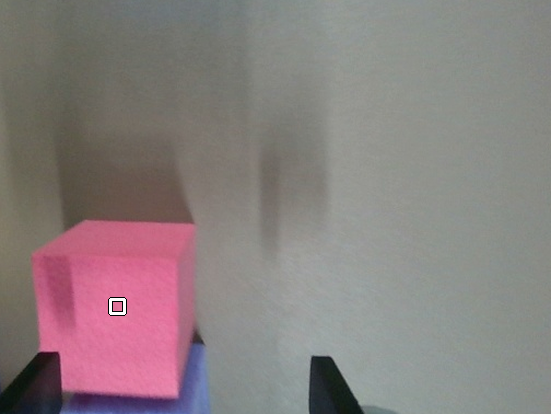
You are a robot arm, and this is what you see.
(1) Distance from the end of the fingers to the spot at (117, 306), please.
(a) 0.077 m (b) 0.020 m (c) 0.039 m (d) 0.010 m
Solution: (c) 0.039 m
